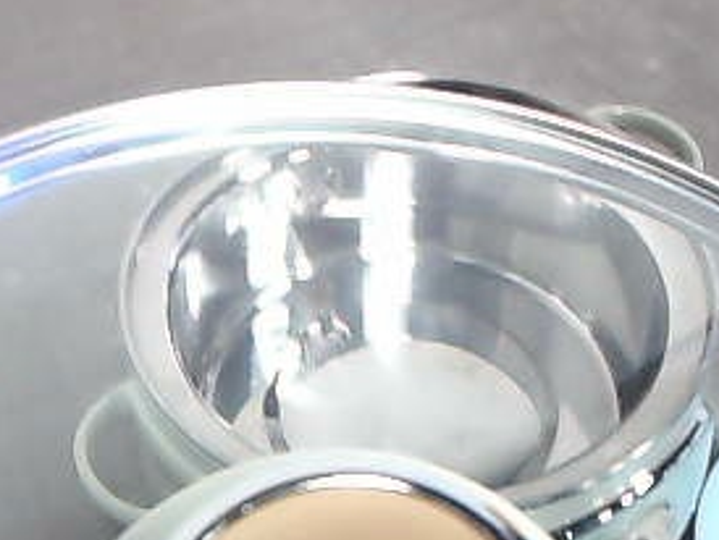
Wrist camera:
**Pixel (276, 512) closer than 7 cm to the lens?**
No

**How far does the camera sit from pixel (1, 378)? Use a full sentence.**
Pixel (1, 378) sits 60.1 cm from the camera.

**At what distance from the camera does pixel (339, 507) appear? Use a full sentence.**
Pixel (339, 507) has a depth from the camera of 11.2 cm.

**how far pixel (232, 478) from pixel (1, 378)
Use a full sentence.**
The vector from pixel (232, 478) to pixel (1, 378) has a length of 51.5 cm.

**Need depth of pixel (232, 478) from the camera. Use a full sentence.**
From the lens, pixel (232, 478) is about 11.6 cm away.

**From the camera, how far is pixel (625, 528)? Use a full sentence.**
The camera is separated from pixel (625, 528) by 43.7 cm.

